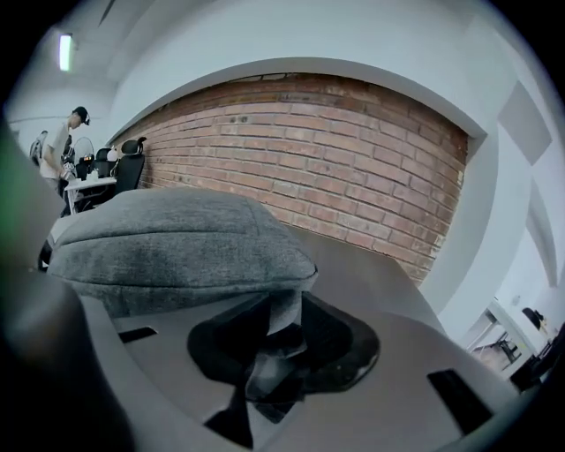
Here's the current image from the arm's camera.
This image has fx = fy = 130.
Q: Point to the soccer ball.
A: Not in view
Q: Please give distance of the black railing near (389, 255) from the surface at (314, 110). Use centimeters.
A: Not in this picture
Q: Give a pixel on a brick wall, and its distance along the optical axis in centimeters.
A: (353, 167), 44.9 cm
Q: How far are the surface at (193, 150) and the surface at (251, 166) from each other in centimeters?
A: 44.0 cm
